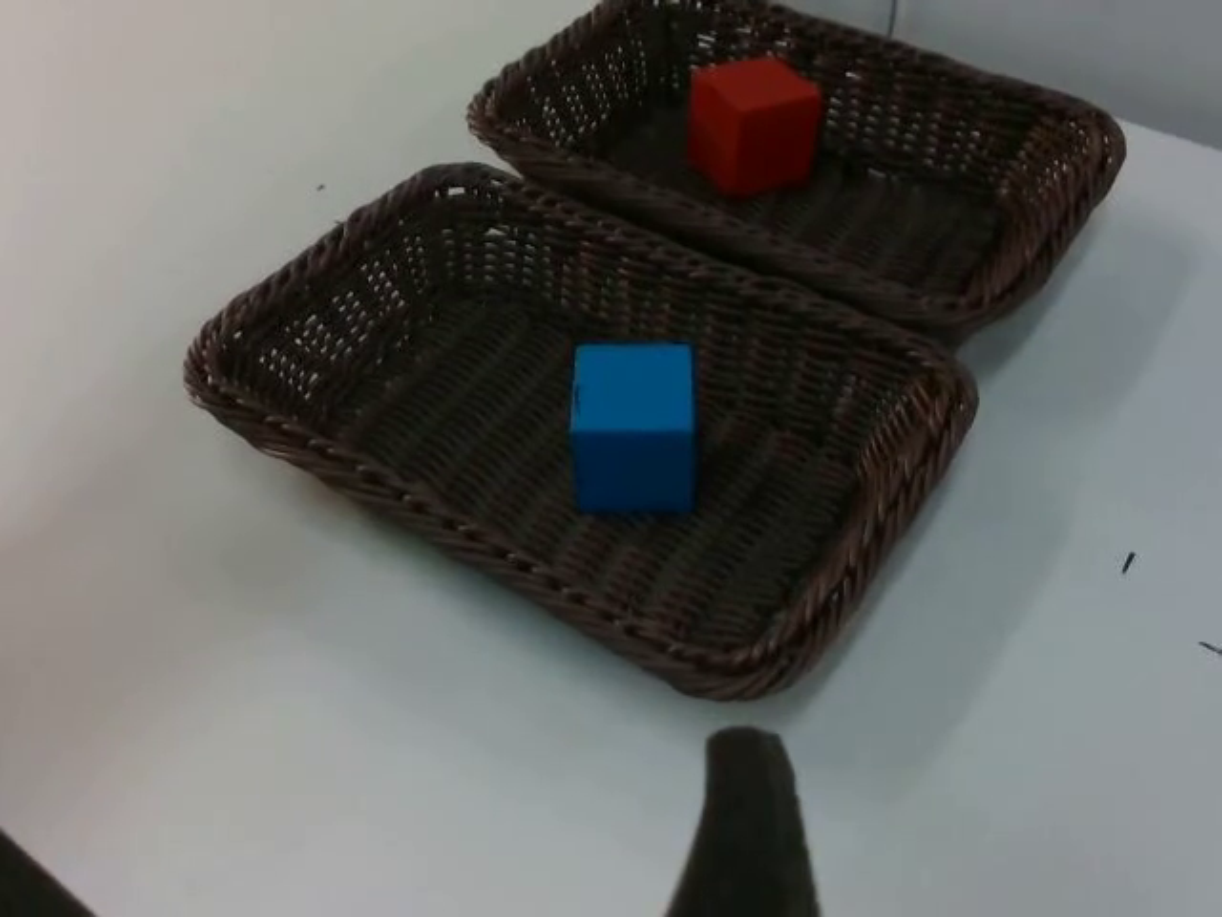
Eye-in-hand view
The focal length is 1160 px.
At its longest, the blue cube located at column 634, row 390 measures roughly 69 millimeters.
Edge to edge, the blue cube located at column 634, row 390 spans 48 millimeters.
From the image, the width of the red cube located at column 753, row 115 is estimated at 69 millimeters.
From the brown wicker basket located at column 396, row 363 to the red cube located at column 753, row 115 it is 217 millimeters.
